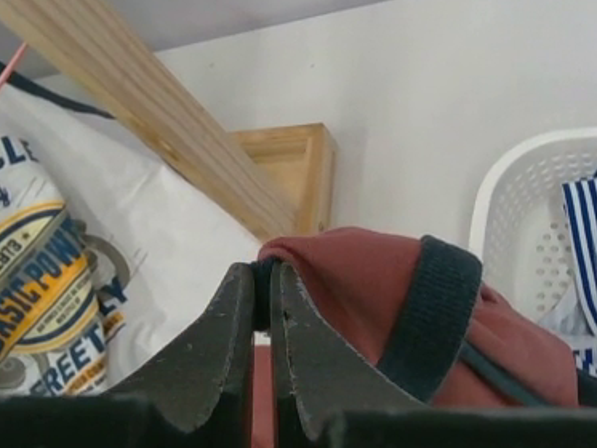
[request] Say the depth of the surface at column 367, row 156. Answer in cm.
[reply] Close to 67 cm.
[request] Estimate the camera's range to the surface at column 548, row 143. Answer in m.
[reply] The surface at column 548, row 143 sits about 0.51 m away.
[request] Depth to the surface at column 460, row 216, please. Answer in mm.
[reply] Roughly 603 mm from the viewpoint.
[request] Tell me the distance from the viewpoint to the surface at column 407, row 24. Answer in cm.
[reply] Around 71 cm.
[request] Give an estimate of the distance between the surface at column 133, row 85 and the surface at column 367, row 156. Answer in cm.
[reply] 34 cm
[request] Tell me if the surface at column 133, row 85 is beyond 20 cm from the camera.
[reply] yes
